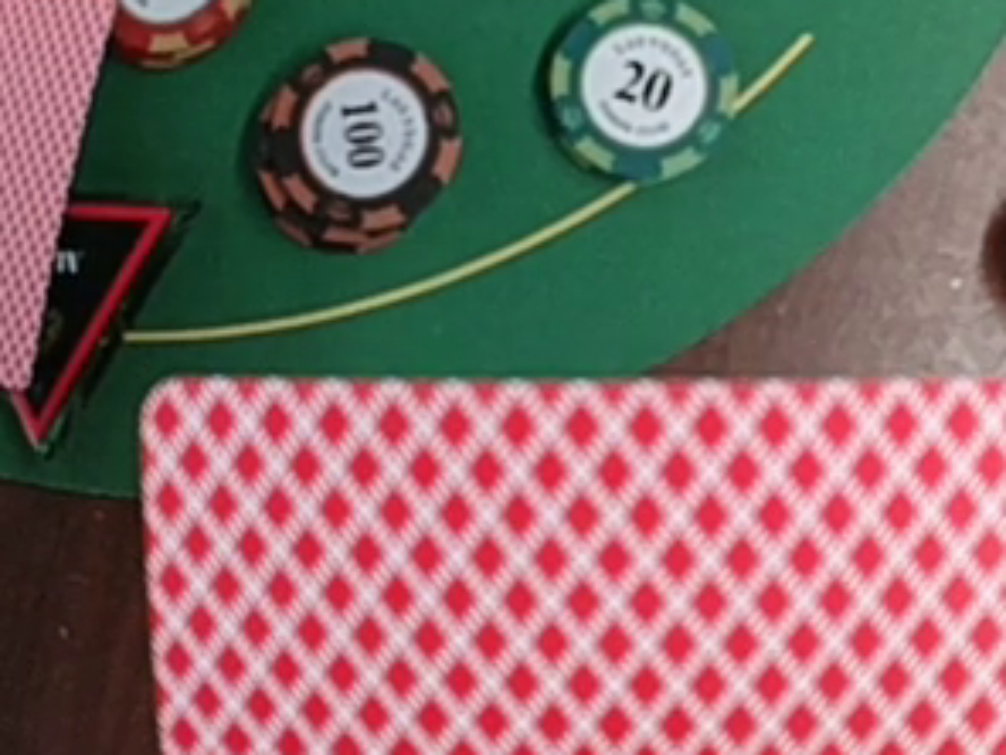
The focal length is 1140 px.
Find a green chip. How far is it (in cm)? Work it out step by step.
Position in the image: (644, 73)
Opposite edges: (556, 45), (726, 130)
Span in pixels = √((726 − 556)² + (130 − 45)²) = 190 px
Physical span ≈ 4.1 cm
Distance = focal length × physical span / span in pixels = 1140 × 4.1 / 190 = 24.6 cm
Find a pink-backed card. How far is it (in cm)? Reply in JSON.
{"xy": [633, 705], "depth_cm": 6.6}
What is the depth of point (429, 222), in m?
0.245
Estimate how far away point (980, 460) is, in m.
0.066
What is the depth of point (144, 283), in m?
0.236
